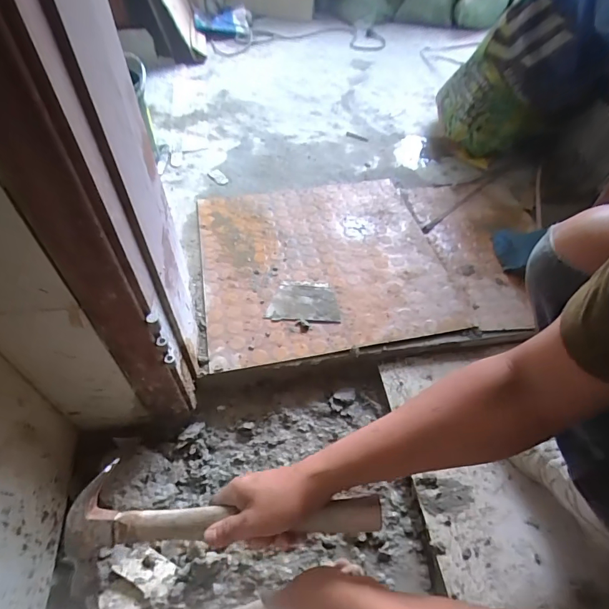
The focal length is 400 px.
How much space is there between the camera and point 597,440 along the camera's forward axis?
1.399 feet

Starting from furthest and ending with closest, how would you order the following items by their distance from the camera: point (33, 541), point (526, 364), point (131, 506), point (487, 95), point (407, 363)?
point (487, 95)
point (407, 363)
point (131, 506)
point (33, 541)
point (526, 364)

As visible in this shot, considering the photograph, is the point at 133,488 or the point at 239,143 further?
the point at 239,143

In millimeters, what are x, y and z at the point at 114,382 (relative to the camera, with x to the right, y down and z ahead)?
(-262, 108, 557)

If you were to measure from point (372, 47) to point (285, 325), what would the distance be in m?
1.379

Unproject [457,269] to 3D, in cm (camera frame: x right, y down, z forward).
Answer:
(32.1, -7.3, 85.1)

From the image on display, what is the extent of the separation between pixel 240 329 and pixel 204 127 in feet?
2.381

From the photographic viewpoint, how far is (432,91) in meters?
1.425

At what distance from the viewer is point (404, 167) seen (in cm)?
111.6

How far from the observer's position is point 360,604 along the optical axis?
0.353 metres

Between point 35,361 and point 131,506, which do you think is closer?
point 35,361

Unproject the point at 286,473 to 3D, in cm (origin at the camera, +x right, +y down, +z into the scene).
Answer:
(-1.8, 16.9, 40.4)

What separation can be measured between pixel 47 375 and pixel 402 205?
2.654 feet

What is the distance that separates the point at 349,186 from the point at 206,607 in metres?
0.886

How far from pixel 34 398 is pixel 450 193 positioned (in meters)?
0.964

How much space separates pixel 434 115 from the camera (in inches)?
51.40

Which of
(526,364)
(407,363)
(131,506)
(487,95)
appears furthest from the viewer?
(487,95)

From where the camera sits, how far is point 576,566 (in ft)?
1.758

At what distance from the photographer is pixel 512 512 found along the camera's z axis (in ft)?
1.892

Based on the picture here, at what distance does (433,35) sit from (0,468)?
1.790 m

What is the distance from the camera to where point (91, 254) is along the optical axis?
0.378m

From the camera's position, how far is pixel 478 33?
1719 mm

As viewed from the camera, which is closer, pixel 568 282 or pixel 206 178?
pixel 568 282
